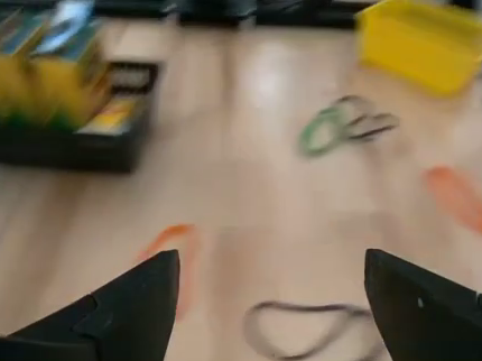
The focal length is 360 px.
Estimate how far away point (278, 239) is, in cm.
27.4
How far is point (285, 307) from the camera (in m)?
0.24
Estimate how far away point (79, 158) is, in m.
0.29
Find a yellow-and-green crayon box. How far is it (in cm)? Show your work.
Pixel: (71, 68)
Opposite edges: (65, 44), (88, 121)
Apparent size = sqrt((88 - 65)^2 + (121 - 44)^2) = 80 px
Physical size ≈ 5.5 cm
Depth = focal length * physical size / apparent size = 360 * 5.5 / 80 = 24.8 cm
